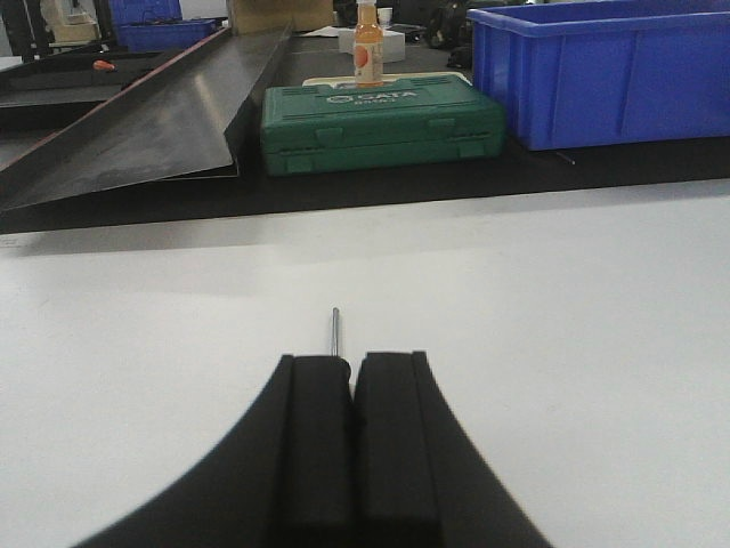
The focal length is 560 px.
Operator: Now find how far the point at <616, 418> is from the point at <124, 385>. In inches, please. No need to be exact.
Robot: About 15 in.
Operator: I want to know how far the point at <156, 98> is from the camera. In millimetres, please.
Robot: About 1267 mm.
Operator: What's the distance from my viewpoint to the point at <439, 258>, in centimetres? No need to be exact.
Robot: About 63 cm.
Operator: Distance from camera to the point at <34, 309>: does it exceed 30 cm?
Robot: Yes.
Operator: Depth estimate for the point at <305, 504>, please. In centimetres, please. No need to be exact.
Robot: About 8 cm.
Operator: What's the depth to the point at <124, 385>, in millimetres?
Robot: About 457 mm.
